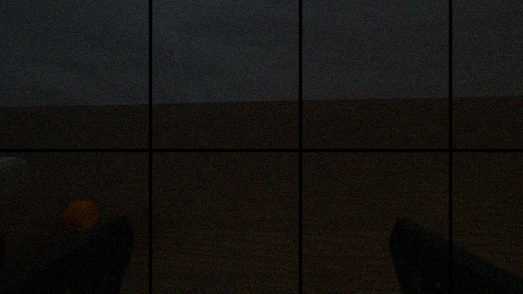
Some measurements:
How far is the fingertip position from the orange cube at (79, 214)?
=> 312 mm.
